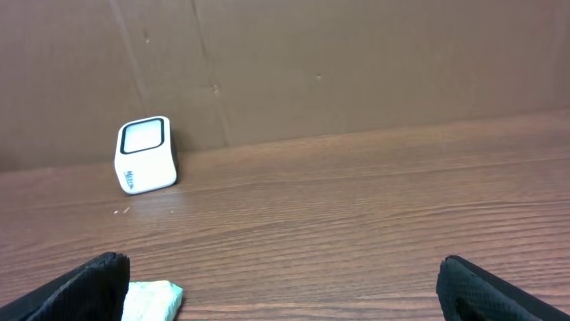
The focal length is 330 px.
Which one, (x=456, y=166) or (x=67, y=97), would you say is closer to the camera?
(x=456, y=166)

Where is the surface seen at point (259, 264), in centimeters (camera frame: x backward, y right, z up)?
(-35.3, -2.7, -11.2)

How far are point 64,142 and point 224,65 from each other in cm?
40.1

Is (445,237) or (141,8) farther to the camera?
(141,8)

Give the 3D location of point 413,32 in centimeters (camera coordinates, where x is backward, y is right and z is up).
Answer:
(-53.3, 21.4, 21.4)

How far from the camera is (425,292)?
291 millimetres

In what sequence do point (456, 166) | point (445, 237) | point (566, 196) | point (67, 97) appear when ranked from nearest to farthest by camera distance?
point (445, 237) → point (566, 196) → point (456, 166) → point (67, 97)

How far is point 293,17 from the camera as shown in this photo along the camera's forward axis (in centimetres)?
53.5

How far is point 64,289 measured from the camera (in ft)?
0.231

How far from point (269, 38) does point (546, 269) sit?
48.2 cm

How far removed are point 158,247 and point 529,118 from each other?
0.634m

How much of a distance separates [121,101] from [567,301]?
699mm

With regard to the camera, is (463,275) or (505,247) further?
(505,247)

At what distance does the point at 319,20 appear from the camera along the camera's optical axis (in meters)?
0.534

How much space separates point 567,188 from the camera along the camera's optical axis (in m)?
0.385

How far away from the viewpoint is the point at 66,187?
0.597 metres

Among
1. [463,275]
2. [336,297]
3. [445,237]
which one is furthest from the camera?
[445,237]

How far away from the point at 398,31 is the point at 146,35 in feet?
1.430

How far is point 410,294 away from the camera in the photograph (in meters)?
0.292

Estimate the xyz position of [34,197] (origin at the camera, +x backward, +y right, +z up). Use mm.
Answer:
(-583, -454, -67)

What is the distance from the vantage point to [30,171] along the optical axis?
27.41 inches

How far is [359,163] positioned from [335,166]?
0.038m

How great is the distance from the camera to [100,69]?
0.602m
